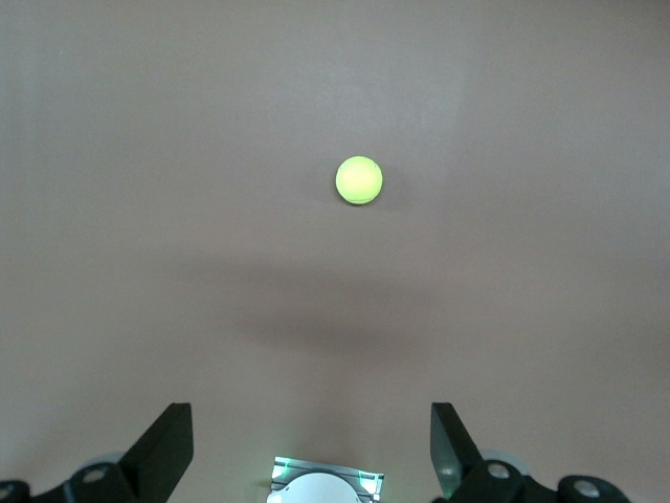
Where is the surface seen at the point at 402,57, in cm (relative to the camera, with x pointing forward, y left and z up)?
(56.6, -9.0, 27.9)

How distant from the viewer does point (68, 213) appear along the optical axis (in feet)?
2.04

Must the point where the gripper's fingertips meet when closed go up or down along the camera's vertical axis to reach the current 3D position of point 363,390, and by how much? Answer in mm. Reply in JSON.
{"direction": "down", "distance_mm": 161}

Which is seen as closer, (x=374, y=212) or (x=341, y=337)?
(x=374, y=212)

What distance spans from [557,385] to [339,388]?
1.183 ft

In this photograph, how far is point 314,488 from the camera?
0.68m

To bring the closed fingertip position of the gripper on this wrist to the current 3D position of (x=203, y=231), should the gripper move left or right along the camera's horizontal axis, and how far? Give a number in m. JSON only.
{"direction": "left", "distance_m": 0.197}

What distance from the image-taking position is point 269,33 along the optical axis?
1.847 feet

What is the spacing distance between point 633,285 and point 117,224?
2.655 feet

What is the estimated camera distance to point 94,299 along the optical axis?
0.65 m

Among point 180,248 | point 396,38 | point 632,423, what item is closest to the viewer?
point 396,38

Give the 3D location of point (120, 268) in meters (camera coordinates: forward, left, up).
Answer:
(0.639, 0.344, -0.020)

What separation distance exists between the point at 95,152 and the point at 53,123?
0.234ft

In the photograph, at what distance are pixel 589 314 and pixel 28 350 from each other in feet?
3.02

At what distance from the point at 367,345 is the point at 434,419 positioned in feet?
1.67

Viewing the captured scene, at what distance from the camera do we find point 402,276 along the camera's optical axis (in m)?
0.63

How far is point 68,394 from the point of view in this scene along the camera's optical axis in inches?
27.06

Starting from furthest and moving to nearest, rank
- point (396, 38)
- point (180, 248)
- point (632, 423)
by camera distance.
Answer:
point (632, 423)
point (180, 248)
point (396, 38)

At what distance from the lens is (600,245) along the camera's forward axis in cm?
61.7

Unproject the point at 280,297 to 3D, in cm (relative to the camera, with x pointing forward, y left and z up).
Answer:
(64.4, 9.2, -6.5)

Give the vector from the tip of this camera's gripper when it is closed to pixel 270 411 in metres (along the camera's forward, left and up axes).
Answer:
(0.522, 0.104, -0.201)

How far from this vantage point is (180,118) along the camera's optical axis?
589mm

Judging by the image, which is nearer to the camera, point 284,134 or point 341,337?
point 284,134

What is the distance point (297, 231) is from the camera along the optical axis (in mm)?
621

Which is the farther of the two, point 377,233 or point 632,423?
point 632,423

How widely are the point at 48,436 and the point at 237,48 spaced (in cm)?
72.2

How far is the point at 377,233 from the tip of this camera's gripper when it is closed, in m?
0.47
